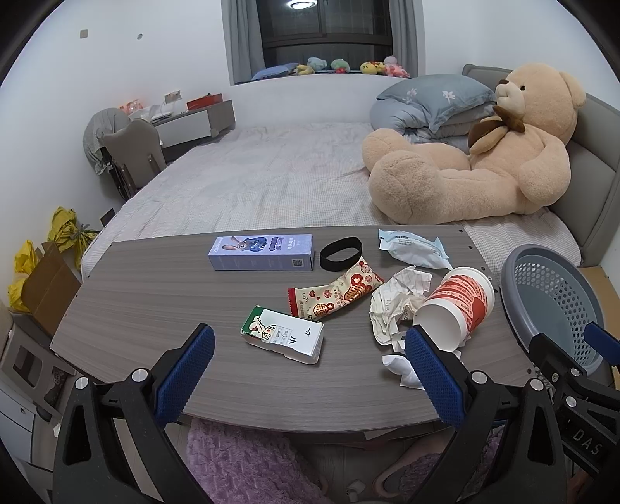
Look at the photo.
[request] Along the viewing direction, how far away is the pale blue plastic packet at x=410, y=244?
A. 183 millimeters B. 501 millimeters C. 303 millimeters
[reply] C
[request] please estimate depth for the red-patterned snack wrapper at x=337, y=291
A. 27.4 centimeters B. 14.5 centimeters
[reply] A
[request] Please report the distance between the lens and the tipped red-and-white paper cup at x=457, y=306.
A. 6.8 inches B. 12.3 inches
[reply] A
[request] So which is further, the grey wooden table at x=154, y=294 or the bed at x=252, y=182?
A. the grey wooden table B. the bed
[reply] B
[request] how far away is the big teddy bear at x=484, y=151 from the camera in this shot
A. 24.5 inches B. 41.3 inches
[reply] A
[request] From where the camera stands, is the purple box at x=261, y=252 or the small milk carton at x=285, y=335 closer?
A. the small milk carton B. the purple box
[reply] A
